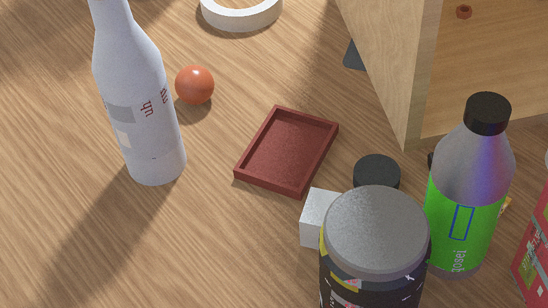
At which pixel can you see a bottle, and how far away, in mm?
(469, 187), 474 mm

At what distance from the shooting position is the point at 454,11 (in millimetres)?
777

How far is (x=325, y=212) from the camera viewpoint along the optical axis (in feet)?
1.900

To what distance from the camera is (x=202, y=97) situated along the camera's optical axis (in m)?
0.704

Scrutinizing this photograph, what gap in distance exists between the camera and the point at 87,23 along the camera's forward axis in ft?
2.716

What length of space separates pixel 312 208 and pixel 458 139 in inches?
6.28

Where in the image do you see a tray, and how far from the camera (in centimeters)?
(286, 151), 67.3 centimeters

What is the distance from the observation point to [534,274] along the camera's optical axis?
20.78 inches

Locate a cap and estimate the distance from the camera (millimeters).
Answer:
(377, 172), 633 millimeters

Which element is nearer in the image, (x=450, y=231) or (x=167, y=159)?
(x=450, y=231)

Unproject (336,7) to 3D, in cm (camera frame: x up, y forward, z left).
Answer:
(18.0, 81.9, -7.7)

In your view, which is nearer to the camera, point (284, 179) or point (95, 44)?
point (95, 44)

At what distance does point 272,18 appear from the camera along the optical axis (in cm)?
80.4

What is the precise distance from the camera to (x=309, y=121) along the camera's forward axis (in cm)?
69.2

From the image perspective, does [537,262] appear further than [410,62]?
No

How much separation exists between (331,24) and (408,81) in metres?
0.220

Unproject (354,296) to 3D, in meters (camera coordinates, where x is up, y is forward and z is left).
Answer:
(-0.100, 0.467, -0.056)

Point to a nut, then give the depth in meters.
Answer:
(463, 11), 0.774 meters

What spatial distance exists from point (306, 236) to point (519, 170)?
0.223 metres

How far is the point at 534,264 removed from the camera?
0.523m

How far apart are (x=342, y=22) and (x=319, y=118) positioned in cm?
17.0
